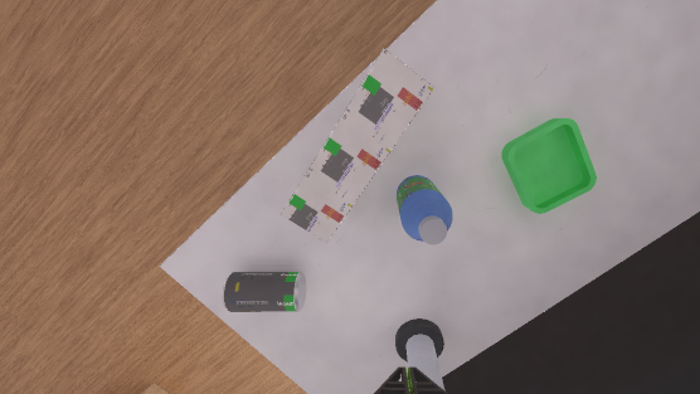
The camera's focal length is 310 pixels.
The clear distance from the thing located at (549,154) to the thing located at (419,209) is 112 millimetres.
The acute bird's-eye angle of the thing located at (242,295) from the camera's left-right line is 2°.
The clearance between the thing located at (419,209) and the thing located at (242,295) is 199 millimetres.
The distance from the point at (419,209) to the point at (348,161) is 102 millimetres.
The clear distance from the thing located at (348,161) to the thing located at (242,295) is 117 millimetres.
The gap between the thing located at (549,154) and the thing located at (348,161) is 153 millimetres.
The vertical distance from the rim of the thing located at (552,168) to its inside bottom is 19 millimetres.
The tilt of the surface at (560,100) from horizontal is 0°.
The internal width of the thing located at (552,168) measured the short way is 89 millimetres.
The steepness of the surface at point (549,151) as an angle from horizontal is 0°.
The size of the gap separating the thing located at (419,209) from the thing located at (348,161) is 53 millimetres.
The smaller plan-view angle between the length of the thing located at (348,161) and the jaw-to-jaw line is 57°.
